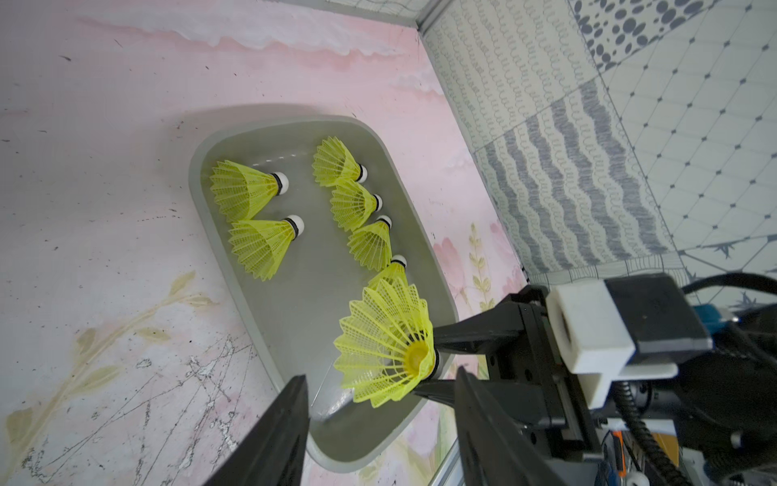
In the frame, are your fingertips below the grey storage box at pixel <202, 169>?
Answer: yes
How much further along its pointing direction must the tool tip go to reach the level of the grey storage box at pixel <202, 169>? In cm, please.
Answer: 18.8
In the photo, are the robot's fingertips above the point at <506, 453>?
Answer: yes
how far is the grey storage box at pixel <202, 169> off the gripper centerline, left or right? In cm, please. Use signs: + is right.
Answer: -16.6
